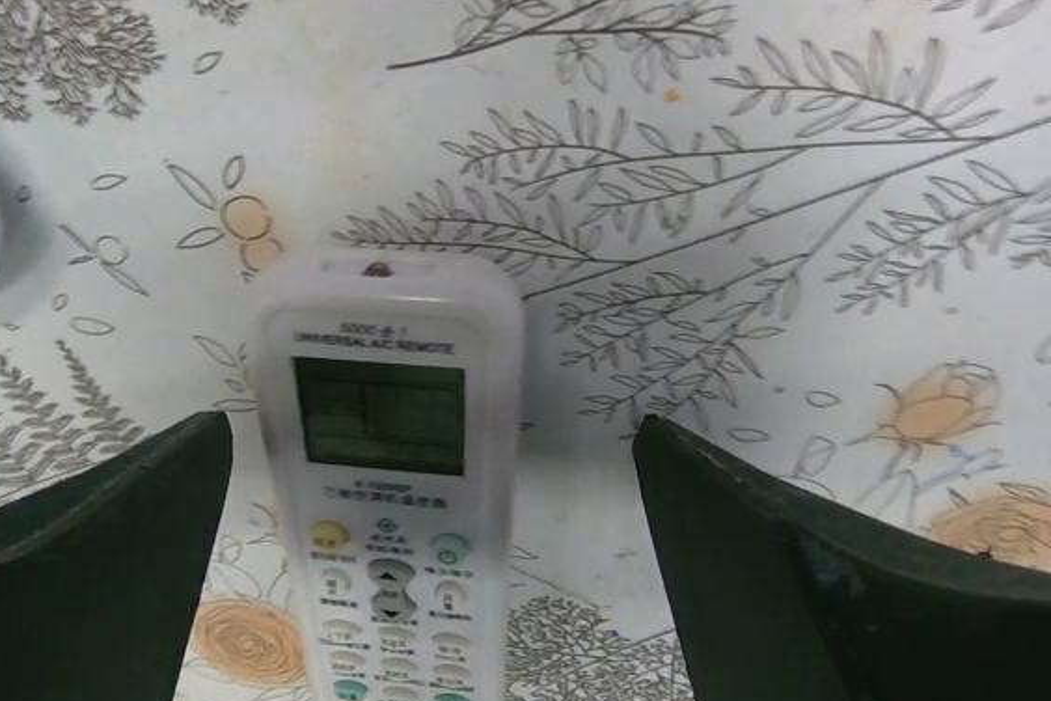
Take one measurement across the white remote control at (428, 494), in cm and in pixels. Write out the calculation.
Actual span ≈ 4.7 cm
Edge pixels: (277, 487), (512, 498)
Span in pixels = √((512 - 277)² + (498 - 487)²) = 235 px
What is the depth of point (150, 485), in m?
0.112
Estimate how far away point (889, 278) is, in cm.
12.6
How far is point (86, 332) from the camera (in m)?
0.159
